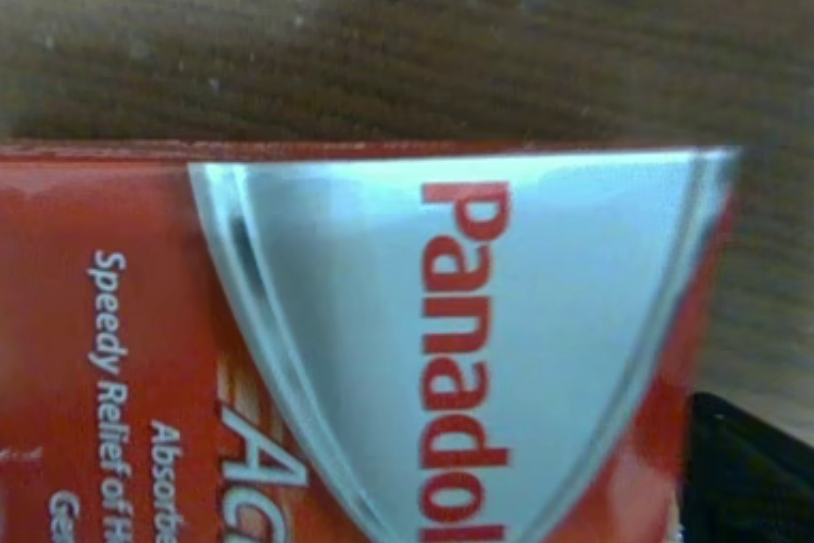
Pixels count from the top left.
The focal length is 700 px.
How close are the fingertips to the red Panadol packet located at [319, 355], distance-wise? Distance is 35 mm.
